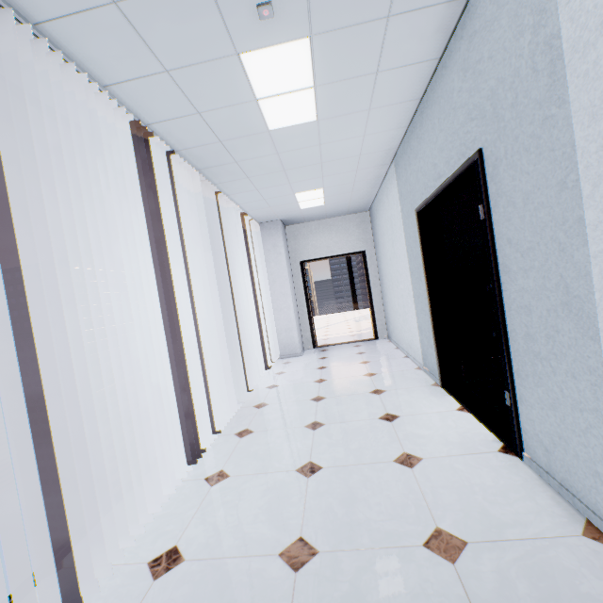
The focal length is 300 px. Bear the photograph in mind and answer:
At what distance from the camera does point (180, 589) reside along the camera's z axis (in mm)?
1497

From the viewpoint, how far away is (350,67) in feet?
7.55

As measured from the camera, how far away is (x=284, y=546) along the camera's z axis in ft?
5.42

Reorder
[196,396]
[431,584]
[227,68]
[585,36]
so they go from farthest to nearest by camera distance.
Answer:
[196,396], [227,68], [431,584], [585,36]

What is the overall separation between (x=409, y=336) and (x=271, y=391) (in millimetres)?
2358

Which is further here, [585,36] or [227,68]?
[227,68]

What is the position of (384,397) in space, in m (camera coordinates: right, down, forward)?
(0.98, 1.13, 3.55)

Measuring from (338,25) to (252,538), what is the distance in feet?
10.4

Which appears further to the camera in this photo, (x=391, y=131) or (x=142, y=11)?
(x=391, y=131)

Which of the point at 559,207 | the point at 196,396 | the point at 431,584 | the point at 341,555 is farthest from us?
the point at 196,396

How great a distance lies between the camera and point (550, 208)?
1481mm

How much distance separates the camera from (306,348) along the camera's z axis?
730 centimetres

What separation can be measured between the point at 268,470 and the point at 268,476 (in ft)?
0.26

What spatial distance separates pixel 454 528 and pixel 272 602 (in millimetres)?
987

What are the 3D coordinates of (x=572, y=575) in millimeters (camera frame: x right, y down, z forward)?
(1150, 1162, 1280)

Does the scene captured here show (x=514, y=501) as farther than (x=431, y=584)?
Yes

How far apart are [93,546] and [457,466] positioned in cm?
242

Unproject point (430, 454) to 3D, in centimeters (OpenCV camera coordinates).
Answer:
(98, 116, 229)

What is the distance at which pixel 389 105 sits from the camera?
2.89 m

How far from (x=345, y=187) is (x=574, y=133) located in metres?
4.03

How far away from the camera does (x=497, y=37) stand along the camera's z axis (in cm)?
168

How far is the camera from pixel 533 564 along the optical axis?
1348mm

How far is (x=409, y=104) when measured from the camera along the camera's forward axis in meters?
2.92
